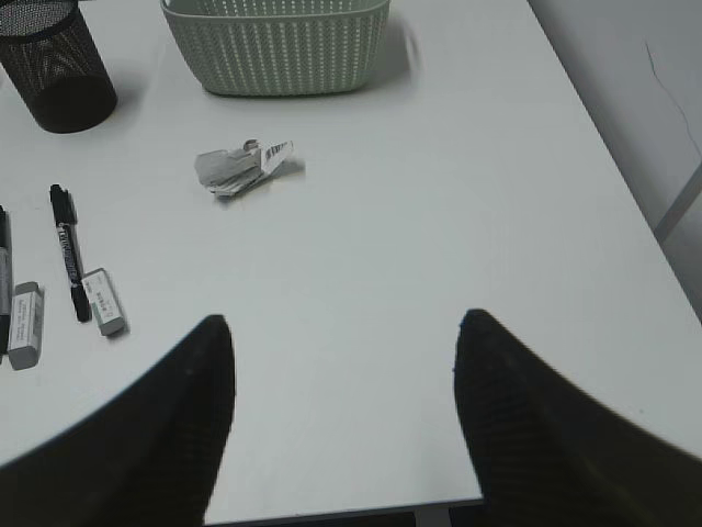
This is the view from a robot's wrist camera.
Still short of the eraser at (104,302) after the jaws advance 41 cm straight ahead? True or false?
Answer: False.
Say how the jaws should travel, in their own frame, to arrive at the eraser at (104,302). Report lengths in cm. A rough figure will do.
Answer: 16 to the left / 11 down / 22 forward
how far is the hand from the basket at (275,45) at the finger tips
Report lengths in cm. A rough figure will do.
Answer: 38
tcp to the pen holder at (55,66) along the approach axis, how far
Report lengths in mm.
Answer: 355
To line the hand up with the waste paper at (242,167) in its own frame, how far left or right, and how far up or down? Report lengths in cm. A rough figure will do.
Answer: 8 to the left / 5 down
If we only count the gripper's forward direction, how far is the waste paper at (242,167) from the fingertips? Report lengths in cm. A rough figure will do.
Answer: 31
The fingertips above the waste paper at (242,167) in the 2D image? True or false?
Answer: False.
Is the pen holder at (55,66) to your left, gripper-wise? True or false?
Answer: True.
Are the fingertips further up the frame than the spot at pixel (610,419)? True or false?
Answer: True.
